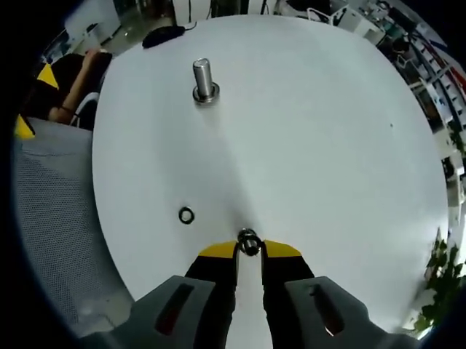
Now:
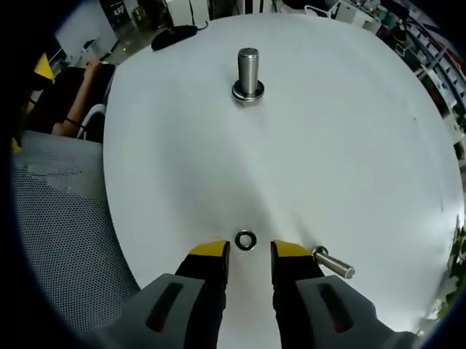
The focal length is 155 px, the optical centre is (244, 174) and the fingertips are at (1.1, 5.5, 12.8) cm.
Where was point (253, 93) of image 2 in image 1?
[208, 96]
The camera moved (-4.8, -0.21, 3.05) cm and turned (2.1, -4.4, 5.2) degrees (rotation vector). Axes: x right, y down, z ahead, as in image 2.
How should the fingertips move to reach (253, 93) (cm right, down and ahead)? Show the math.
Same point in image 1: (208, 96)
Lens distortion: too large to triangulate
Depth by eye: about 14.6 cm
Right of the camera: about 1.0 cm
Down from the camera: about -8.5 cm
Offset = (right, down, depth) - fingertips = (1.0, -8.5, 14.6) - (1.1, 5.5, 12.8) = (-0.1, -14.0, 1.8) cm
Would closing now pinch that exact spot? no
